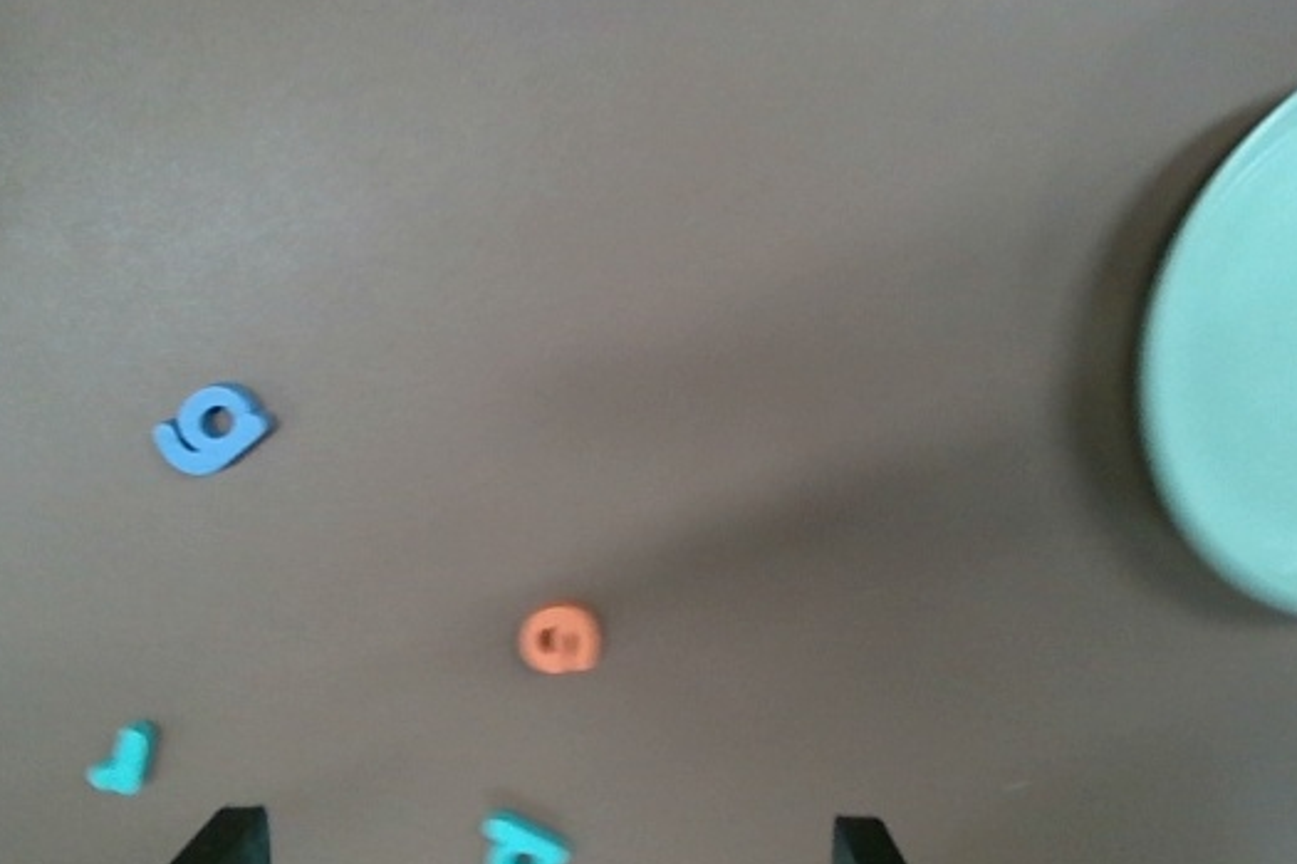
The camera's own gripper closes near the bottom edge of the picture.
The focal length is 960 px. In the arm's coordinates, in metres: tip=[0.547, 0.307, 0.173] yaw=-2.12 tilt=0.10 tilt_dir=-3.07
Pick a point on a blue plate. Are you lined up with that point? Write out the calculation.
Blue plate: at (1273, 365)
Spot straight below the gripper: (557, 557)
Offset right in the image ≈ 0.255 m
Offset up in the image ≈ 0.066 m
Image right, in the arm's axes = (cos(yaw), sin(yaw)) = (cos(-2.12), sin(-2.12)) = (-0.522, -0.853)
Image up, in the arm's axes = (-sin(yaw), cos(yaw)) = (0.853, -0.522)
Move = offset right × image right + offset up × image up = 0.255 × (-0.522, -0.853) + 0.066 × (0.853, -0.522) = (-0.077, -0.252) m
New position = tip + move = (0.547, 0.307) + (-0.077, -0.252) = (0.470, 0.055) m
Distance to move = √((-0.077)² + (-0.252)²) = 0.264 m
Lined up (within 0.02 m)? 0.264 ≥ 0.02, so no
